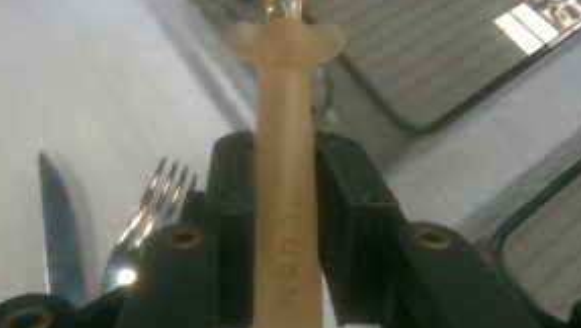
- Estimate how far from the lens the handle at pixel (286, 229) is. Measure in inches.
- 3 in.
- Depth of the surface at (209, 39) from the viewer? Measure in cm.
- 23 cm.
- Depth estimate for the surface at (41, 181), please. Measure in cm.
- 19 cm.
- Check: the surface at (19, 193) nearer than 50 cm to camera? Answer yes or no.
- Yes.
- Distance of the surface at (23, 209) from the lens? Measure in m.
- 0.18 m.
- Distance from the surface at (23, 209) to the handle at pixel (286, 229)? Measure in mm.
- 157 mm.
